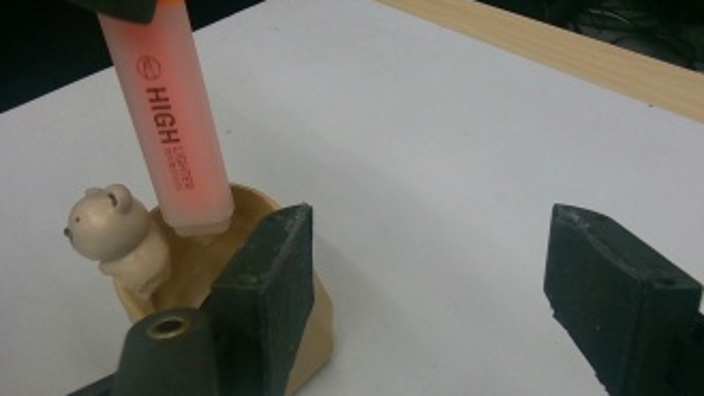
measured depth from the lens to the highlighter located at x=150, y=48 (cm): 13.8
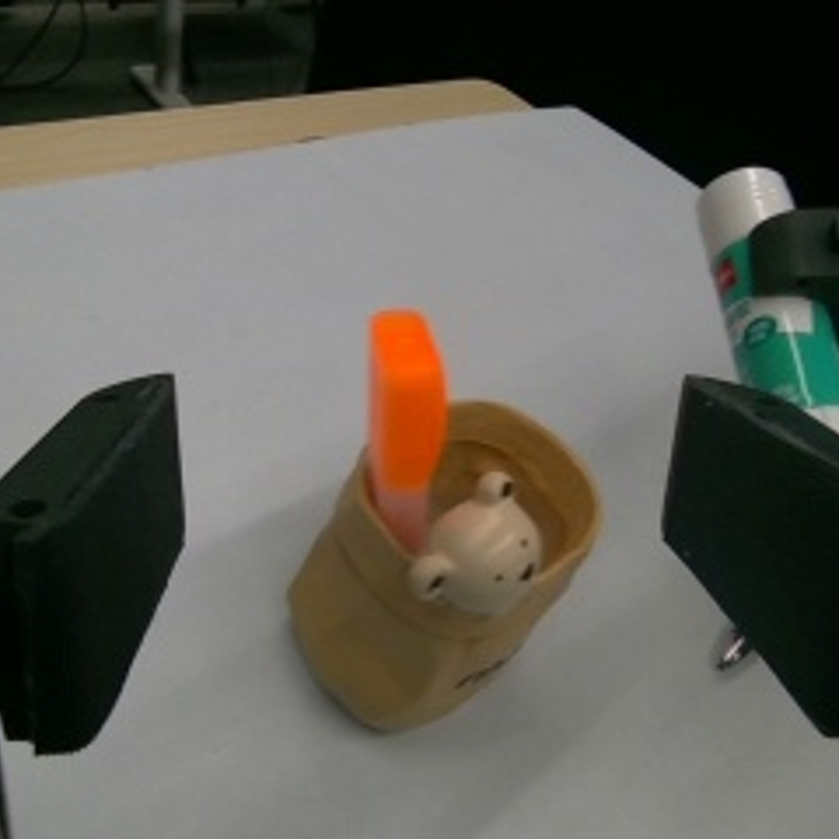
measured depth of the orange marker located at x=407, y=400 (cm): 17.1
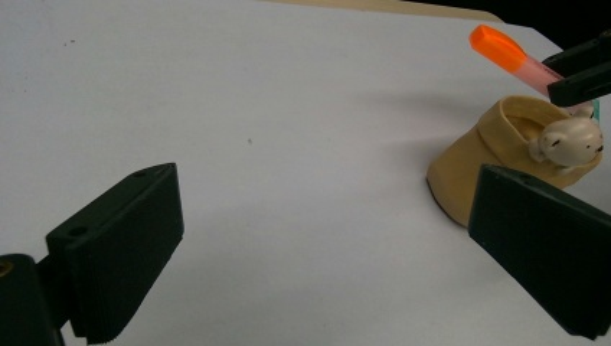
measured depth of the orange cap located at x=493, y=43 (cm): 23.5
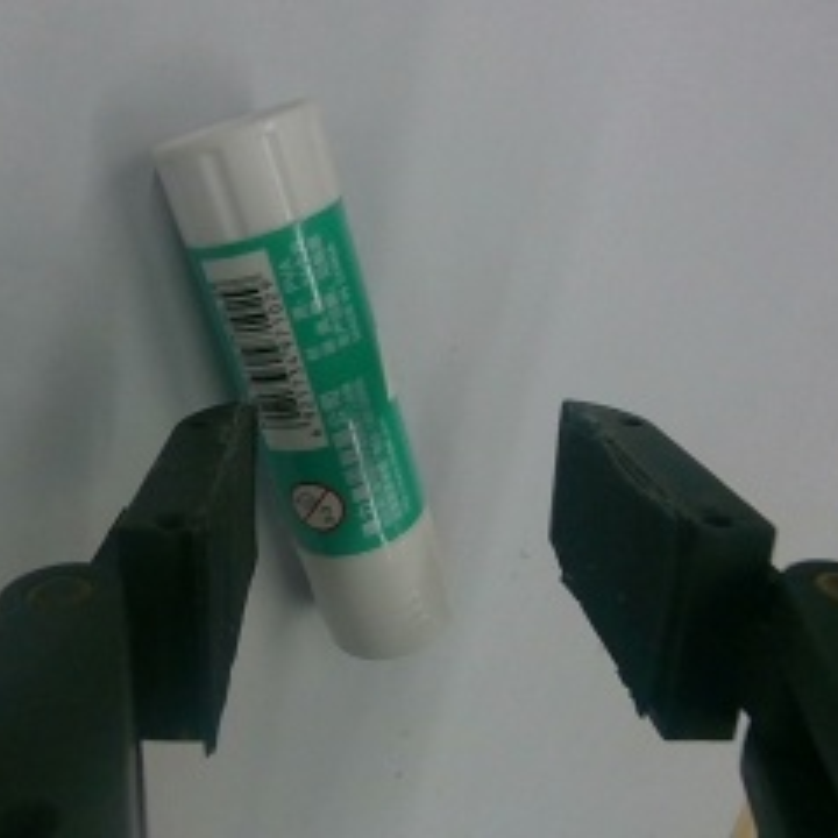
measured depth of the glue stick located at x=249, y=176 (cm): 10.2
